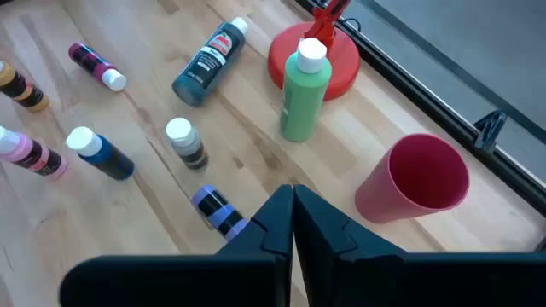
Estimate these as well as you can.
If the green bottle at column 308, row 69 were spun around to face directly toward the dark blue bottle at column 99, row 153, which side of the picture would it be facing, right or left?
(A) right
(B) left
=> (B)
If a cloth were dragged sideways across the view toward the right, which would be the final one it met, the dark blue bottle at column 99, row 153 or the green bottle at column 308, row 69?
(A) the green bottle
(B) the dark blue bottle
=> (A)
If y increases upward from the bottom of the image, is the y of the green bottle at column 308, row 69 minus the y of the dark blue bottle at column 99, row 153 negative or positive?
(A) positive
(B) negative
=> (A)
